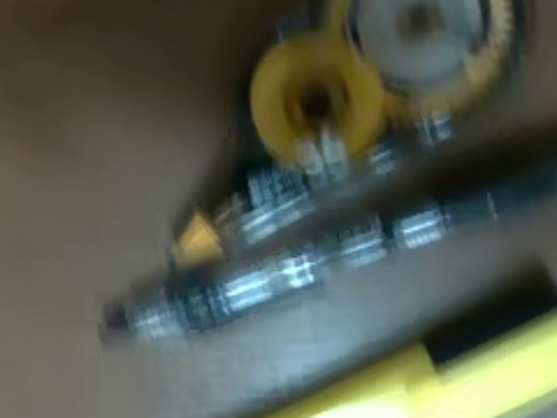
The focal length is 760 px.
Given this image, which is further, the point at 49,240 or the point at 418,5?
the point at 49,240

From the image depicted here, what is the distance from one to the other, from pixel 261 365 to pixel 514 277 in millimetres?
66

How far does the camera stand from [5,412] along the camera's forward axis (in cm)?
19.7

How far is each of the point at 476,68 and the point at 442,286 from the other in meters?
0.052

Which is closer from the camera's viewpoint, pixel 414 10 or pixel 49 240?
pixel 414 10

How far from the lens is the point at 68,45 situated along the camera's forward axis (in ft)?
0.592

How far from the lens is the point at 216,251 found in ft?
0.601

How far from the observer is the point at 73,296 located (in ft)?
0.625

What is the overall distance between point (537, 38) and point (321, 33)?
49mm

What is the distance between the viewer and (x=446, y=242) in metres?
0.184

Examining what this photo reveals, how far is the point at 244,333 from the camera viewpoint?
190mm

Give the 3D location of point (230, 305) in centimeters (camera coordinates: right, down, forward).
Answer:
(-1.2, 2.3, 18.1)

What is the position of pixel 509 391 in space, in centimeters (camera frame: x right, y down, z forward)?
(5.2, 4.2, 17.2)

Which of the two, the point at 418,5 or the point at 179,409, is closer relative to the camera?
the point at 418,5

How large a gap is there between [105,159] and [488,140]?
0.300ft

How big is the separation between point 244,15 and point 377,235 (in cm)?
6.0

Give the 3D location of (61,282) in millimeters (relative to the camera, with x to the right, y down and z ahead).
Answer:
(-56, 19, 190)

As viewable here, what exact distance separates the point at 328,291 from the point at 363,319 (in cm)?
1.1

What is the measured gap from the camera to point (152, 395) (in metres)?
0.194

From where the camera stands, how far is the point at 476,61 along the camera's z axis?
0.555 feet

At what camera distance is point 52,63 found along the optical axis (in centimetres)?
18.1
